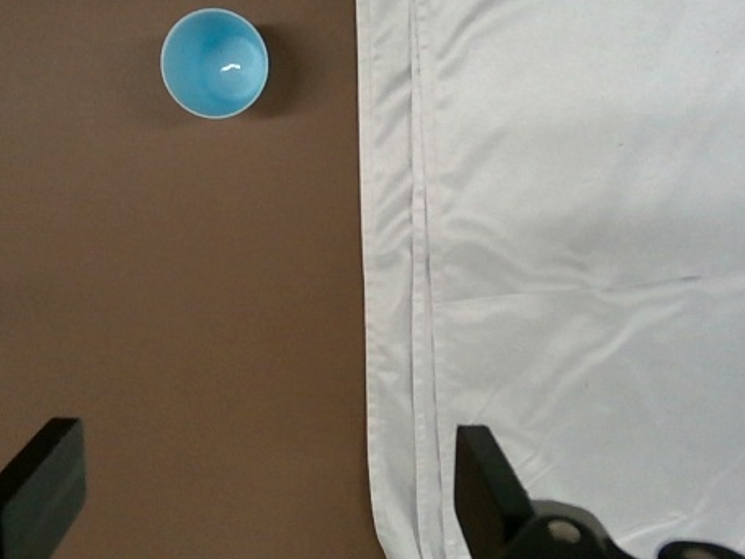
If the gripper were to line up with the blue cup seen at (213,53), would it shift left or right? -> left
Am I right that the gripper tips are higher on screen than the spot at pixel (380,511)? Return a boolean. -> True
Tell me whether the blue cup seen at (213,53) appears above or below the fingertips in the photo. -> Above
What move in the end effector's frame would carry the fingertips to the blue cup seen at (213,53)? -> Left 7.1 centimetres / up 16.4 centimetres / forward 37.7 centimetres
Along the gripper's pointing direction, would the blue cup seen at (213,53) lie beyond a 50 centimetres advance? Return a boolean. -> False
